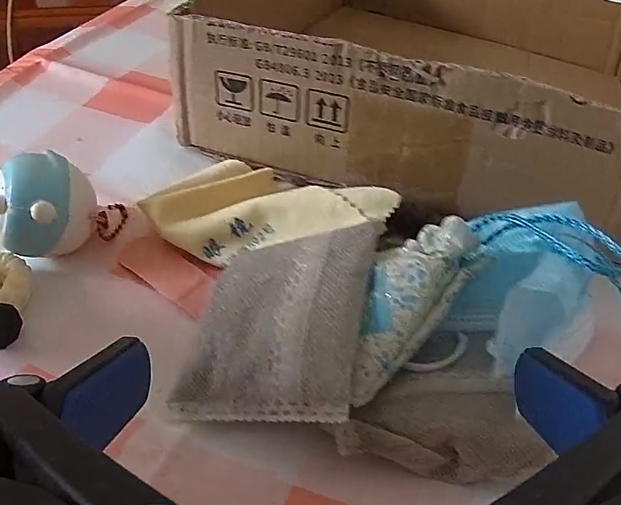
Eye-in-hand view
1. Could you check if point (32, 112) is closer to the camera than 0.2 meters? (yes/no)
no
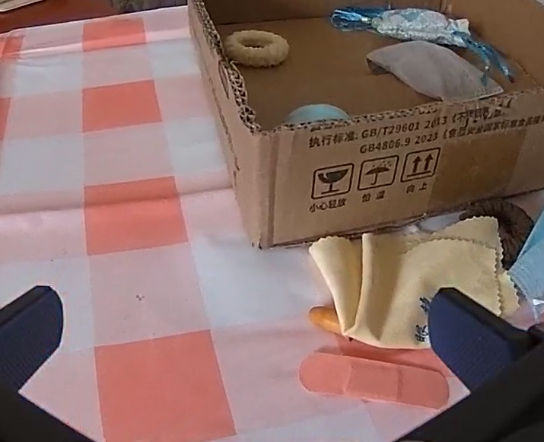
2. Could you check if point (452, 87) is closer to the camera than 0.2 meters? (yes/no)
no
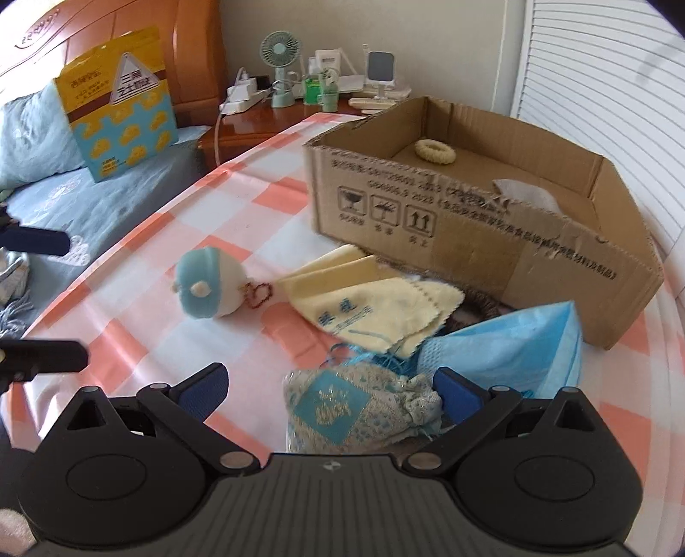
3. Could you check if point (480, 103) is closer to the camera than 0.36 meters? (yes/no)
no
